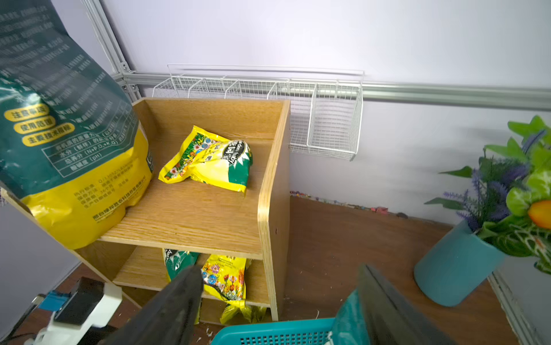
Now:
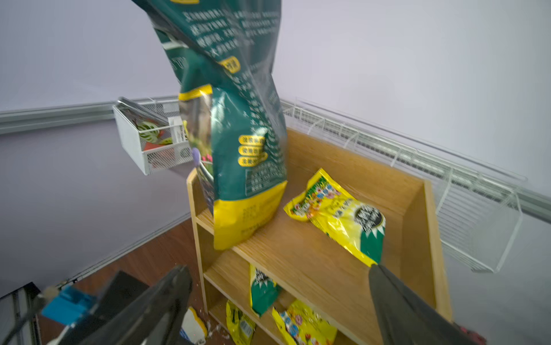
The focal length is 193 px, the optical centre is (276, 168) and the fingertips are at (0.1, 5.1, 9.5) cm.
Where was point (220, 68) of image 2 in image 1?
out of view
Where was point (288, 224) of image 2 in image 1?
[168, 191]
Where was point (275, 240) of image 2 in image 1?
[152, 210]
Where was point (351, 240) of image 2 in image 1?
[220, 176]
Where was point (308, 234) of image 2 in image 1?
[189, 191]
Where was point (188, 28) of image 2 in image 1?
out of view
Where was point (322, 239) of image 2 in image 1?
[204, 189]
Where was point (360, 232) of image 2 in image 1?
[227, 166]
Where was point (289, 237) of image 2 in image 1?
[169, 201]
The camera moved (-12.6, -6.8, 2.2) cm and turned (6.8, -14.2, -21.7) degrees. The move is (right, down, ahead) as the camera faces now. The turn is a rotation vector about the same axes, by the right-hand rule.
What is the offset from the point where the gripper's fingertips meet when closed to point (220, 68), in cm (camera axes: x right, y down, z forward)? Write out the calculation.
Match in image 1: out of view, so can't triangulate
Depth ≈ 15.4 cm
Right of the camera ≈ -4.4 cm
Down from the camera ≈ -7.4 cm
From the fingertips = (right, down, depth) − fingertips = (-4.4, -7.4, 15.4) − (0.1, 5.1, 9.5) = (-4.5, -12.5, 5.9) cm
Is that point where the fingertips would close? no
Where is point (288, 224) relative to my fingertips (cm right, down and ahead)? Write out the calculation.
Match in image 1: (168, 191)
Lens distortion: small
Corrected for the turn = (168, 191) rotated by (-6.8, 14.2, 21.7) degrees = (218, 181)
Disparity in x = 218 − 288 = -70 px
Pixels from centre = 218 − 276 = -58 px
Depth = (focal length × move right − pixels from centre × move ahead) ÷ disparity = (193 × (-12.6) − (-58) × 2.2) ÷ (-70) = (-2431.8 − (-127.6)) ÷ (-70) = -2304.2 ÷ (-70) = 32.9 cm
Right of the camera ≈ 2.1 cm
Down from the camera ≈ 8.9 cm
From the fingertips = (right, down, depth) − fingertips = (2.1, 8.9, 32.9) − (0.1, 5.1, 9.5) = (2.0, 3.8, 23.4) cm
Is that point where the fingertips would close? no
